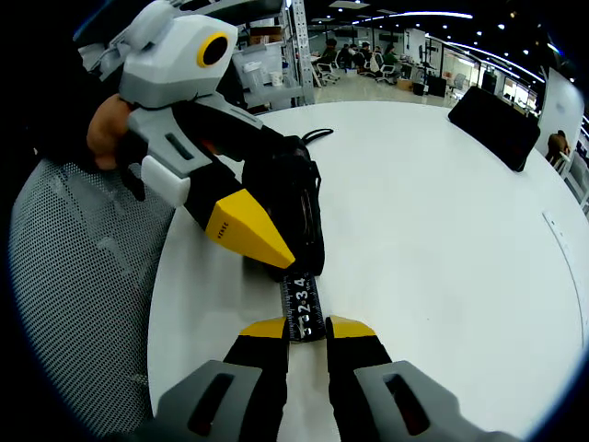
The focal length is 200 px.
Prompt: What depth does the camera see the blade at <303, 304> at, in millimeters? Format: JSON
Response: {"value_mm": 118}

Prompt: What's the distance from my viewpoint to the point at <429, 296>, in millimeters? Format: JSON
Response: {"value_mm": 122}

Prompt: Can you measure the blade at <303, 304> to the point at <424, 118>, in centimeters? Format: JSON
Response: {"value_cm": 46.8}

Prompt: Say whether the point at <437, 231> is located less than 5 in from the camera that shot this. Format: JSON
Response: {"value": false}

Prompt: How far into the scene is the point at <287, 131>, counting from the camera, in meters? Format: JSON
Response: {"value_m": 0.319}

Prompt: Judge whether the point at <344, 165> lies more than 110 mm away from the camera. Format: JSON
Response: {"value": true}

